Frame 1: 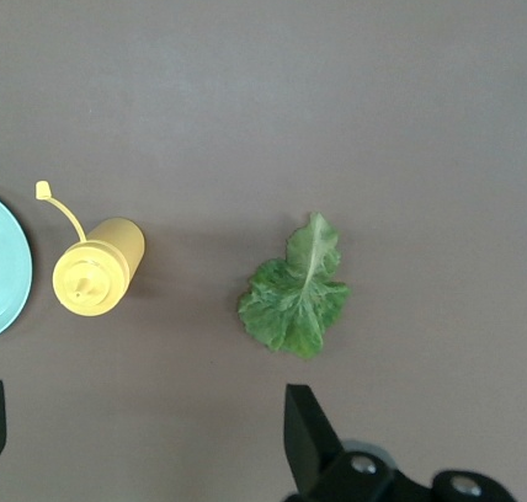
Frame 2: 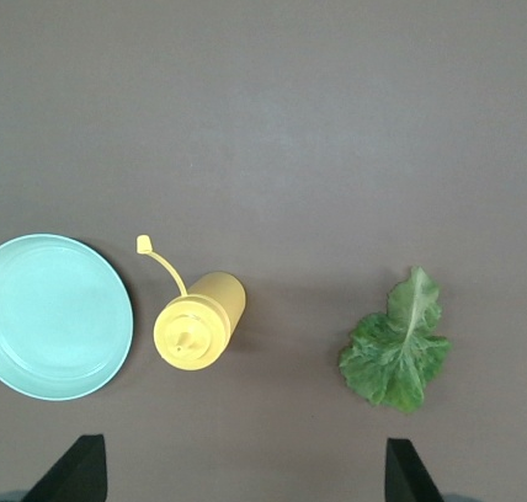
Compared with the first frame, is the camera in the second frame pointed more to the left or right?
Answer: Left
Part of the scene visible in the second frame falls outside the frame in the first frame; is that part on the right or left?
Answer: Left
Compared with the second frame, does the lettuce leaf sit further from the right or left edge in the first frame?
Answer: Right
